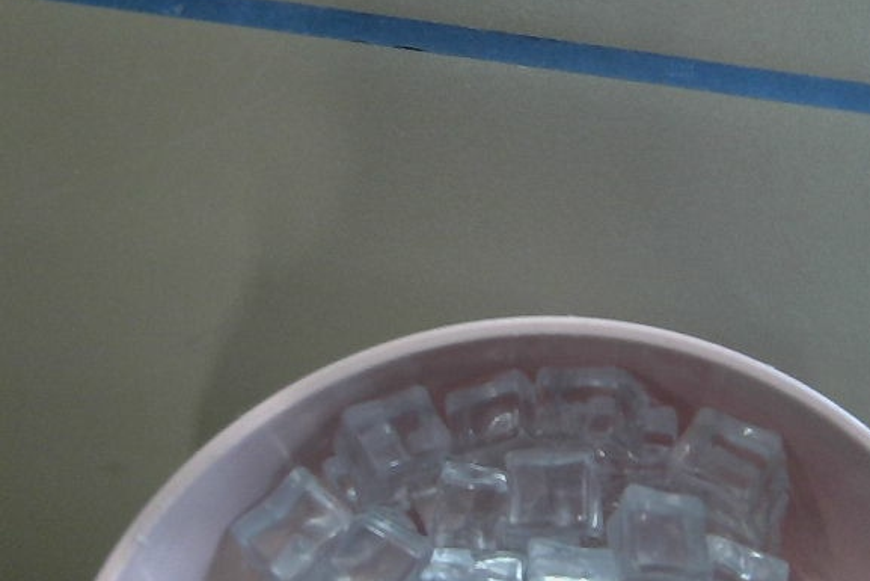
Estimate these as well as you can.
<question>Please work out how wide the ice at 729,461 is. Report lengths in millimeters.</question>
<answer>30</answer>
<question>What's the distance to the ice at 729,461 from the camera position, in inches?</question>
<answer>7</answer>
